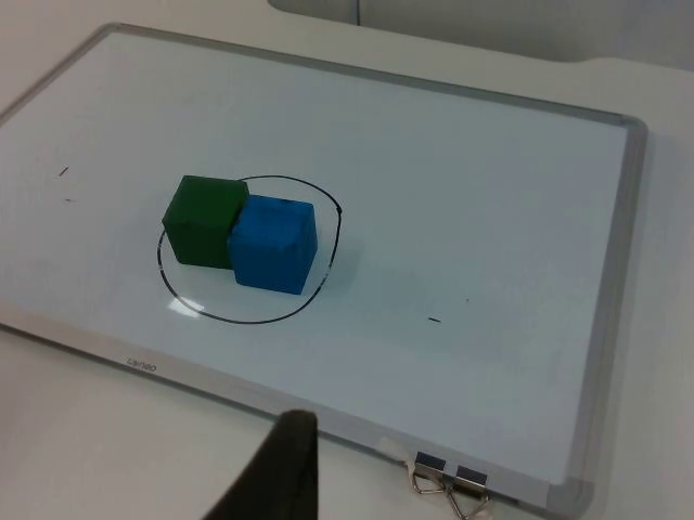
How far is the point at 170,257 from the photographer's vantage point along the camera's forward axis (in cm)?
51.6

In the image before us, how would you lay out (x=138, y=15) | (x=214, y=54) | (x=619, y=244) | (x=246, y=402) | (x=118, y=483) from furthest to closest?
(x=138, y=15) > (x=214, y=54) > (x=619, y=244) > (x=246, y=402) > (x=118, y=483)

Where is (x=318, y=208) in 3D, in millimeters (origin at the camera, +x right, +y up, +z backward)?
(-23, 58, -546)

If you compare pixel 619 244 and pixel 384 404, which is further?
pixel 619 244

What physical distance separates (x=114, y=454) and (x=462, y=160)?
364mm

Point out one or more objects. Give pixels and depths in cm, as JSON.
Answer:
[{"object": "circle", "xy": [251, 319], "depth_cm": 47.4}, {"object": "green cube", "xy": [204, 220], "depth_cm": 46.9}]

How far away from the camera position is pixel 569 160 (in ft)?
1.88

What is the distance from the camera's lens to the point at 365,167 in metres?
0.58

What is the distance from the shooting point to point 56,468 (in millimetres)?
410

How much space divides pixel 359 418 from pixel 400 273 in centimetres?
12.5

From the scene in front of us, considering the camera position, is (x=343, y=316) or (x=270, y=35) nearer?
(x=343, y=316)

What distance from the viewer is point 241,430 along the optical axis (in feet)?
1.39

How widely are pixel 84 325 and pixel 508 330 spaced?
0.30m

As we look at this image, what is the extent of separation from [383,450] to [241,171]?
11.38 inches

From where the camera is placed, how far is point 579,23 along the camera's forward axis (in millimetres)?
686

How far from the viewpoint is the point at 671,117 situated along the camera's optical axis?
2.026ft

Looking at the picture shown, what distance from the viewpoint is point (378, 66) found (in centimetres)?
69.0

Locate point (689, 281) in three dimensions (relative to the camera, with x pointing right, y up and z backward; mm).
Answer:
(252, -2, -489)
